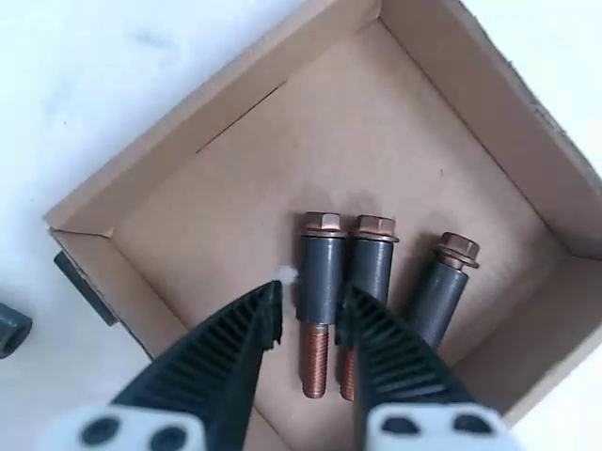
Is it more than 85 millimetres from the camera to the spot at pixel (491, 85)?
Yes.
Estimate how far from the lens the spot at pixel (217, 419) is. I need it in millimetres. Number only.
80
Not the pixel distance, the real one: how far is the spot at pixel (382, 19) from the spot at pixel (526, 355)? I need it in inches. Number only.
5.9
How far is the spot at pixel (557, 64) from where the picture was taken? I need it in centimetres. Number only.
19.7
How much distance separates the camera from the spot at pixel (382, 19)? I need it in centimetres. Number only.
18.4
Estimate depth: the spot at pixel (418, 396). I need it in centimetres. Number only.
8.2
